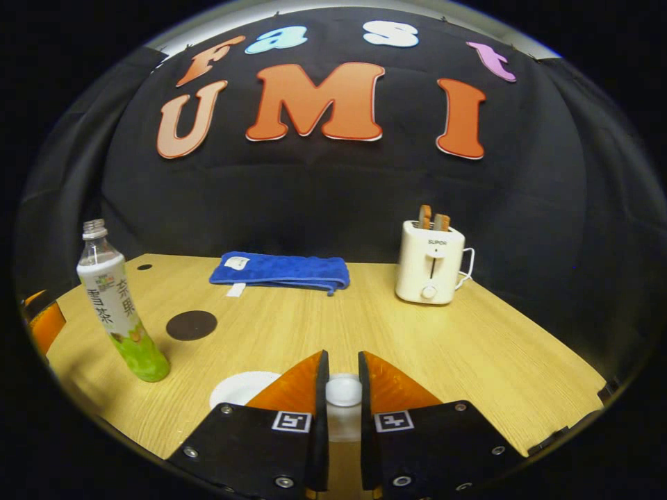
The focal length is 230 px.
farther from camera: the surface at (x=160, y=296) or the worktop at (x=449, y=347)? Farther: the surface at (x=160, y=296)
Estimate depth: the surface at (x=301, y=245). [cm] I'd estimate 64.5cm.
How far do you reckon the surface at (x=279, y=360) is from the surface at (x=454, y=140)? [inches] My estimate is 28.7in.
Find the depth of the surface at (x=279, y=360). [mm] It's roughly 244mm from the lens.
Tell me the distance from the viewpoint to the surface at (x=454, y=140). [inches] Estimated at 20.0in.
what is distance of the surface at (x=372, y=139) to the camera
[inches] About 20.4in from the camera.
